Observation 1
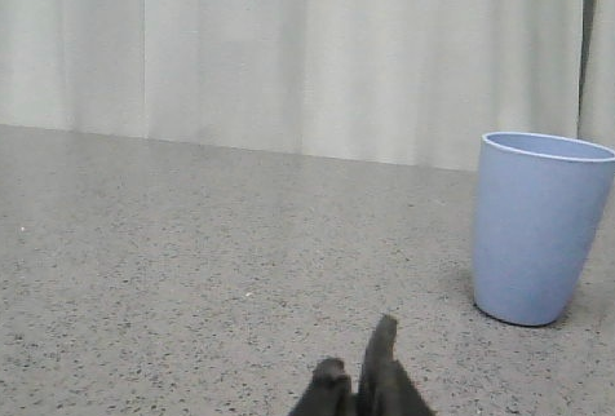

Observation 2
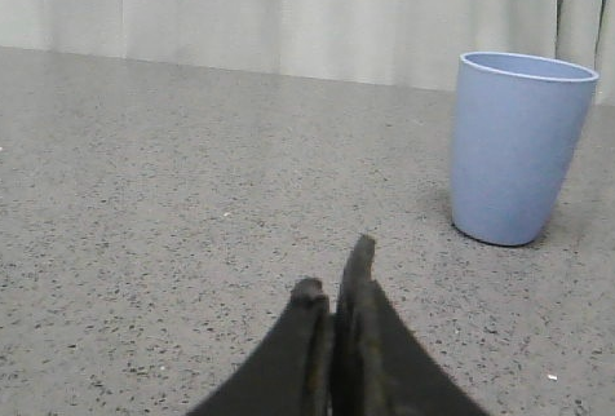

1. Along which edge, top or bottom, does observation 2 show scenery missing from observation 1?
bottom
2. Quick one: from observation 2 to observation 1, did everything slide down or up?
down
